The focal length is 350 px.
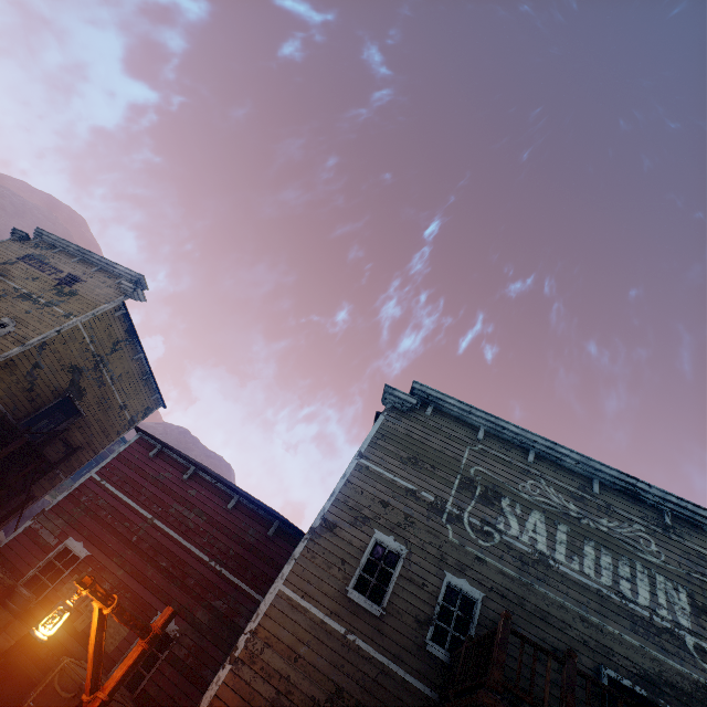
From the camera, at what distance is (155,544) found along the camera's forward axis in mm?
11414

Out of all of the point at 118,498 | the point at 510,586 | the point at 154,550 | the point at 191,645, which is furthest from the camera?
the point at 118,498

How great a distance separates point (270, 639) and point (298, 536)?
429 centimetres

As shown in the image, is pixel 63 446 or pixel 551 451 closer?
pixel 551 451

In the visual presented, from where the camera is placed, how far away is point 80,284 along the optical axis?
18047mm

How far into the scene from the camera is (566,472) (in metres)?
11.5

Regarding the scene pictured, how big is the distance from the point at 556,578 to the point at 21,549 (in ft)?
51.3

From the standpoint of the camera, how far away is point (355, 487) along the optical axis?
1044 centimetres

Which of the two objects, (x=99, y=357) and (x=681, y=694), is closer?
(x=681, y=694)

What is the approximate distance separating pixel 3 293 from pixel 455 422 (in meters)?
21.5

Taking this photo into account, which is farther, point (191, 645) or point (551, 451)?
point (551, 451)

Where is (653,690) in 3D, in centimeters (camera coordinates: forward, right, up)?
(766, 650, -732)

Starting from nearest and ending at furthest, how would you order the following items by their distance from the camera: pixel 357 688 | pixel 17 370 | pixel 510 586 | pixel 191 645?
pixel 357 688 < pixel 510 586 < pixel 191 645 < pixel 17 370

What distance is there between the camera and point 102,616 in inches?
192

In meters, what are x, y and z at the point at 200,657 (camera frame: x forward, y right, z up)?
(9.50, -4.11, -8.18)

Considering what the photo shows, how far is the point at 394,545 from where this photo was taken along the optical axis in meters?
9.32

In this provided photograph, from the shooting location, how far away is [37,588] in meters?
10.6

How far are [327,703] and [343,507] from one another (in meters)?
3.93

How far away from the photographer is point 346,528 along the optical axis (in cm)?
953

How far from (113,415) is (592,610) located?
73.5ft

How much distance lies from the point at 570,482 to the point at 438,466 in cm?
427

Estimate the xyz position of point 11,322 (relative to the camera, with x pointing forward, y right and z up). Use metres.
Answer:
(15.44, -14.93, 1.37)

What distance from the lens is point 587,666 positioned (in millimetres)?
7852
